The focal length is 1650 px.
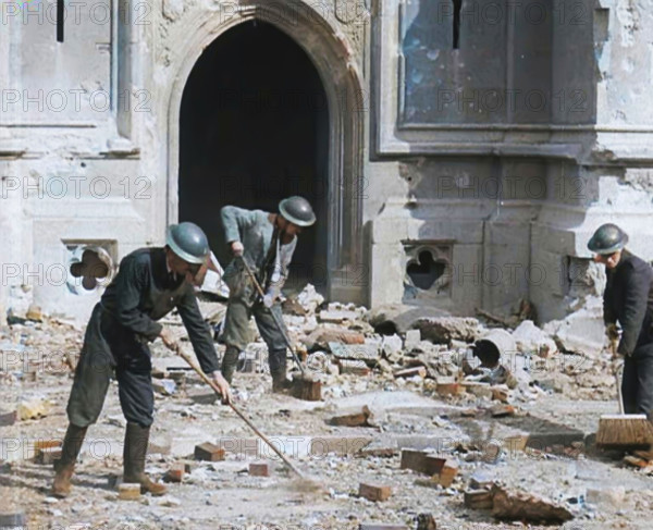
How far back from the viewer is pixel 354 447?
35.1 feet

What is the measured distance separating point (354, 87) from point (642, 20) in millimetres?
2947

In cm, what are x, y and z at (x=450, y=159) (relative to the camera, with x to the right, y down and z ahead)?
(119, -102, 1597)

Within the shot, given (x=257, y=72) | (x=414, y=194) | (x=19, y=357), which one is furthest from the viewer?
(x=257, y=72)

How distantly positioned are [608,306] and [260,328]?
2.76 metres

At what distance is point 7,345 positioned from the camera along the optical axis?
1369 centimetres

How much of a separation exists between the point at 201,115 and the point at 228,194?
1.00m

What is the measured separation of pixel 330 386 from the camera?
12.5 meters

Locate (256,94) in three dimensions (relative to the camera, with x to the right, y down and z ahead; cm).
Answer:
(-85, -207, 2000)

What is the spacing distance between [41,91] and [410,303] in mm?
3987

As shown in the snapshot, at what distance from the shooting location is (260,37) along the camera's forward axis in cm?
1950

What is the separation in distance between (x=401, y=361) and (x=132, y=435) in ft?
14.7

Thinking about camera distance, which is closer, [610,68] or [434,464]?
[434,464]

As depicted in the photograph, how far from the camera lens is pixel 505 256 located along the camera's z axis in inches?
622

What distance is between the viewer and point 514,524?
29.2 ft

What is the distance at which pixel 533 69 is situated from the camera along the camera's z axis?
1588cm

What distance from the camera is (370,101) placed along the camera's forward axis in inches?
627

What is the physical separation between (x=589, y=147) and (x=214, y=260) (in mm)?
3653

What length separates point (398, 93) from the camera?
624 inches

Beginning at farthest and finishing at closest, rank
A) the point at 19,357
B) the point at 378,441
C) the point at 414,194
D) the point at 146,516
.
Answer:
the point at 414,194 → the point at 19,357 → the point at 378,441 → the point at 146,516

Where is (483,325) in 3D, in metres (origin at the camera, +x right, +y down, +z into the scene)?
(1.46, 0.56, 15.33)

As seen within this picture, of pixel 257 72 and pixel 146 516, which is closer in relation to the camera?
pixel 146 516
